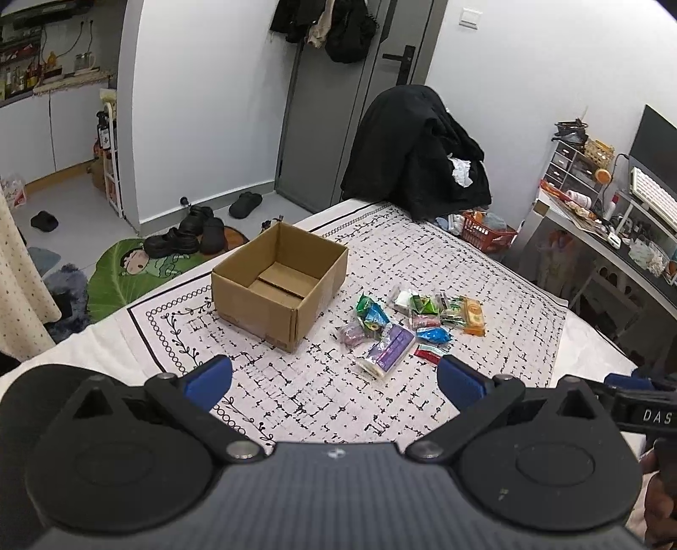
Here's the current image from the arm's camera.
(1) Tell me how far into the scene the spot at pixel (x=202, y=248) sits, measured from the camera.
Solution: About 127.3 cm
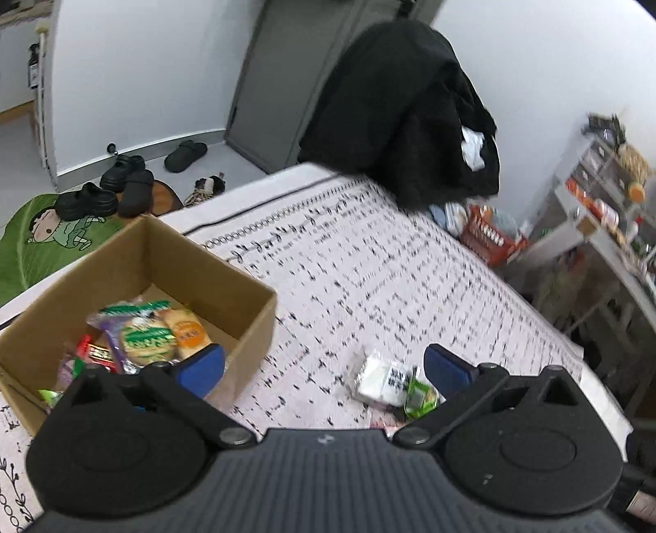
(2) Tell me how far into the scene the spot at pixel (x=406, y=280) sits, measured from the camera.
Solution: About 42.6 cm
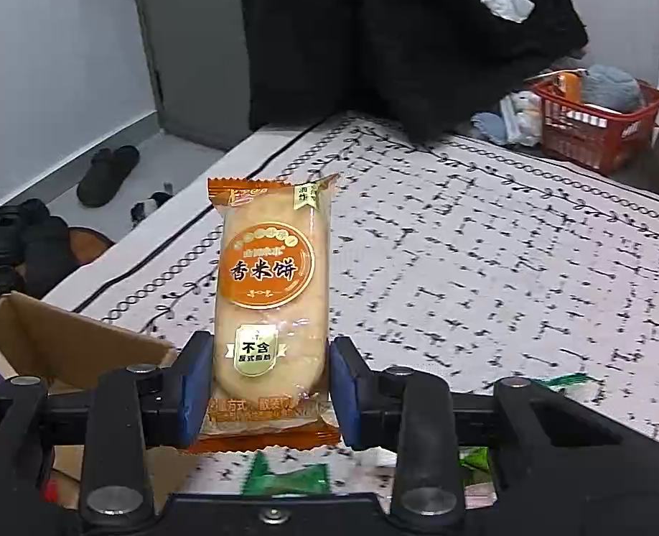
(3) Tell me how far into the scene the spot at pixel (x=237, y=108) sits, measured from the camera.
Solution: About 138.3 cm
